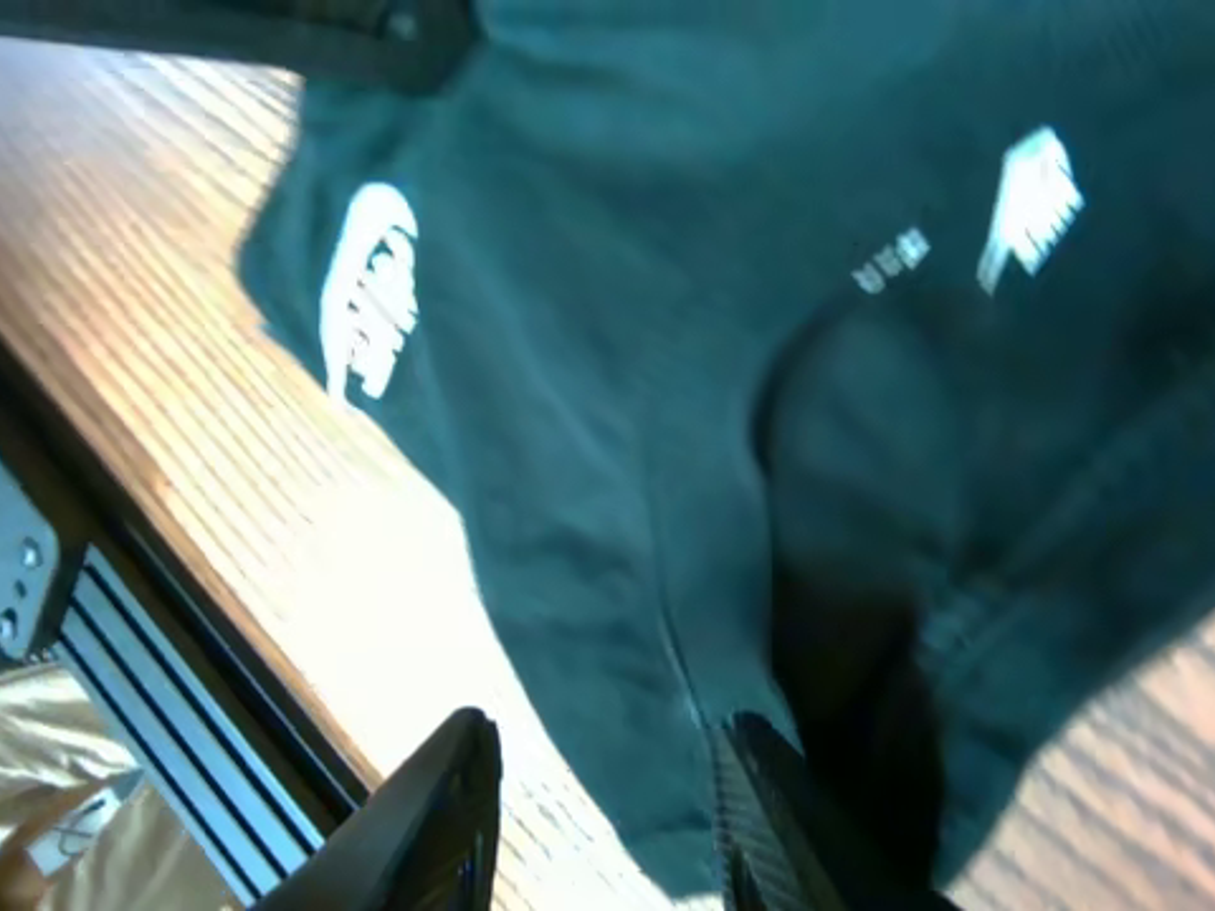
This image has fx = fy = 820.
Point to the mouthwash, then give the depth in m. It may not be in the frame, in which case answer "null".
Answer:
null
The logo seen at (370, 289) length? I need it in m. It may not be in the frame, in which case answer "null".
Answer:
About 0.049 m.
